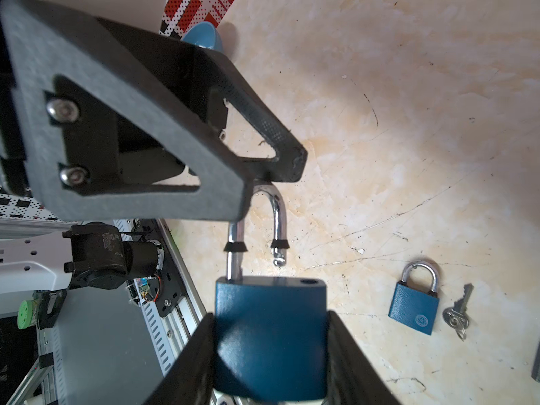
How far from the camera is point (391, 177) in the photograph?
268 mm

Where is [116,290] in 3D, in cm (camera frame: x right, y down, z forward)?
(-34.1, 18.2, 50.0)

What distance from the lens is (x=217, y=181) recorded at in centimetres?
6.6

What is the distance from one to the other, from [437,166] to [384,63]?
142 millimetres

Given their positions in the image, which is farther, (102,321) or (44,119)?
(102,321)

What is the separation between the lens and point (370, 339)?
0.838 ft

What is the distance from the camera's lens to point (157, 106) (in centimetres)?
6.2

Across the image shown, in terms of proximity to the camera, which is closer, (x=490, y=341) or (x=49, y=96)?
(x=49, y=96)

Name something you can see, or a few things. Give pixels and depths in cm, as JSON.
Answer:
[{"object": "loose key", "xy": [456, 312], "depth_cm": 22.3}, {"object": "blue padlock", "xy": [270, 327], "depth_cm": 8.4}]

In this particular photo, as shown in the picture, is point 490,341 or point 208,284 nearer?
point 490,341

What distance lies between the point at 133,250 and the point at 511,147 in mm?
509

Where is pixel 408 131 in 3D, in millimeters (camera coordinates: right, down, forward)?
(161, -78, 267)

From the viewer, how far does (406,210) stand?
0.840 ft

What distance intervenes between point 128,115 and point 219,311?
6.9 cm

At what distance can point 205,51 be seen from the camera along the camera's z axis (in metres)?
0.11

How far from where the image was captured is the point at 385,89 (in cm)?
28.6

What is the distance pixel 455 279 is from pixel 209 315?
0.820 feet

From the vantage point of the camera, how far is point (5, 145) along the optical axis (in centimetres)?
7.5
